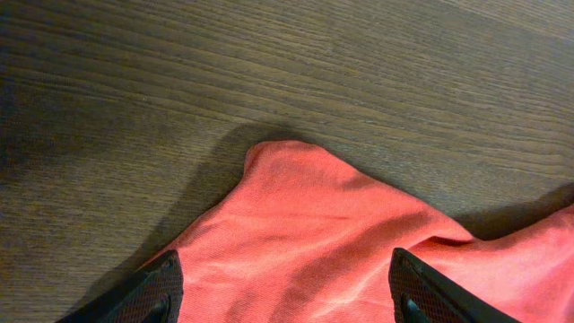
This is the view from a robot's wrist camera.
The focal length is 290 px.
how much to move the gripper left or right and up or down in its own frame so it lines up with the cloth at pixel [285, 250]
0.1cm to the left; 4.5cm down

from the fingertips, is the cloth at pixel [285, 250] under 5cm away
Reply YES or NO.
NO

